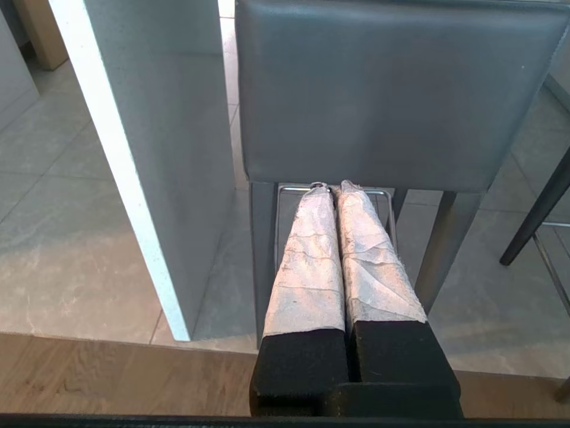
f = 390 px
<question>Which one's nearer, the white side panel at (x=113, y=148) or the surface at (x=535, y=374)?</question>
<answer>the white side panel at (x=113, y=148)</answer>
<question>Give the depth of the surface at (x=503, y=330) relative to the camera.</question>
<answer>about 96.7 centimeters</answer>
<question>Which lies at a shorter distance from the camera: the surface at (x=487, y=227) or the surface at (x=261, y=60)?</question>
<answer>the surface at (x=261, y=60)</answer>
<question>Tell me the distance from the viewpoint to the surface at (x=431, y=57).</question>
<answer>about 42.7 centimeters</answer>
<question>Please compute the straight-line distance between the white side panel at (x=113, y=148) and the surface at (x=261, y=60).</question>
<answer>about 24.6 centimeters</answer>
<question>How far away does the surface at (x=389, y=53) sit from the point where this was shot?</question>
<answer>about 42.7 centimeters</answer>
